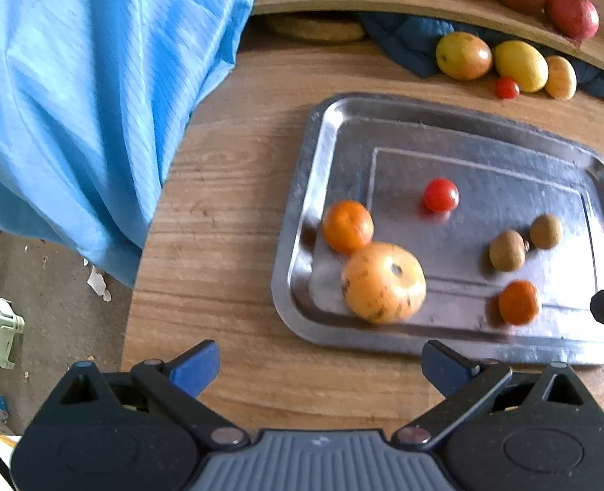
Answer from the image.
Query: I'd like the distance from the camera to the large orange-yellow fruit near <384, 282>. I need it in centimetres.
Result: Approximately 14.6 centimetres.
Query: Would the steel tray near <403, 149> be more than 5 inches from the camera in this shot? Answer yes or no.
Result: Yes.
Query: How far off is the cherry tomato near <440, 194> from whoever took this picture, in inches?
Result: Approximately 7.4 inches.
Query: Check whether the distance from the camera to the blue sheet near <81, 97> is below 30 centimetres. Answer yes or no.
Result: Yes.
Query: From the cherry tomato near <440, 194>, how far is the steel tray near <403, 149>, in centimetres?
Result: Approximately 5.6 centimetres.
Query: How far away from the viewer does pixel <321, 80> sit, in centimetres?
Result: Approximately 27.1 centimetres.
